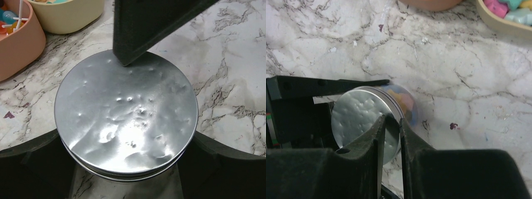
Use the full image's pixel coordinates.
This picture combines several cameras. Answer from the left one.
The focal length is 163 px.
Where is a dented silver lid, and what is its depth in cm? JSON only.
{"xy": [126, 120], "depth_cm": 8.7}
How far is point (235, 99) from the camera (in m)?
0.176
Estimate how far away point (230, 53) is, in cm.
21.1
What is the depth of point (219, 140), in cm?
15.3
